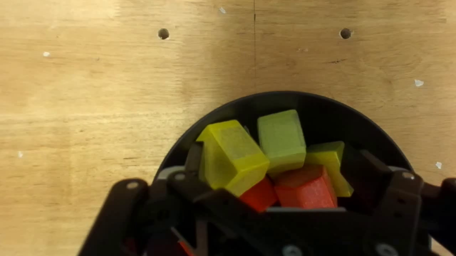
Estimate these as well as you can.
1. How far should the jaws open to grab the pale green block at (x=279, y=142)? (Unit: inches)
~1.1 inches
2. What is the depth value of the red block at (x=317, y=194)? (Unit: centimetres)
~16.6 centimetres
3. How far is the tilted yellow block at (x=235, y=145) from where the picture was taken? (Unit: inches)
~6.5 inches
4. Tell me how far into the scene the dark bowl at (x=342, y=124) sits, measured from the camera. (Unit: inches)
~6.7 inches
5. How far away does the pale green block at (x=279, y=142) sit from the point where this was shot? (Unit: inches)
~6.9 inches
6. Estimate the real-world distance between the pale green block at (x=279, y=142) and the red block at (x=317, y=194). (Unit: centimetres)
~4.0 centimetres
